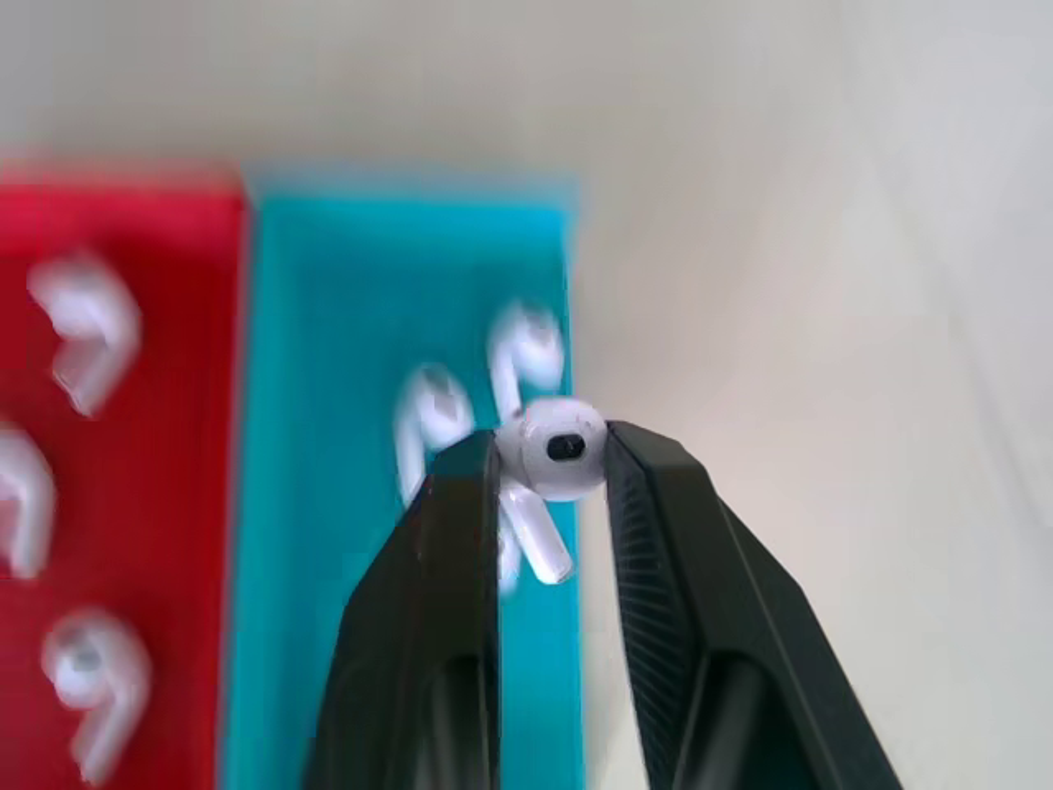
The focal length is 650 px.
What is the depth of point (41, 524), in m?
0.18
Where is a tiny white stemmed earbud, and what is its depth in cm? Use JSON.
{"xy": [86, 300], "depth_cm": 18.6}
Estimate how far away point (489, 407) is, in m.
0.19
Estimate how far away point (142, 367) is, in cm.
19.0
